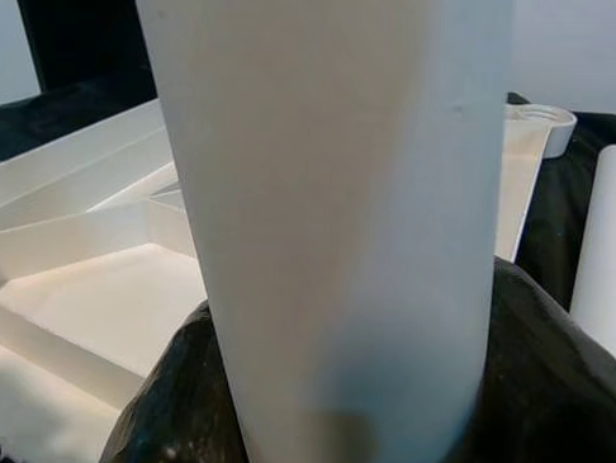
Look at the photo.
[INFO] less depth (the point at (396,339) vs the point at (555,280)): the point at (396,339)
[INFO] depth of the point at (197,365): 6.4 cm
[INFO] the point at (181,359) distance to camera: 6.5 cm
[INFO] distance from camera to the point at (526,317): 6.4 cm
[INFO] nearest to cam (the point at (379,297)|the point at (110,150)): the point at (379,297)
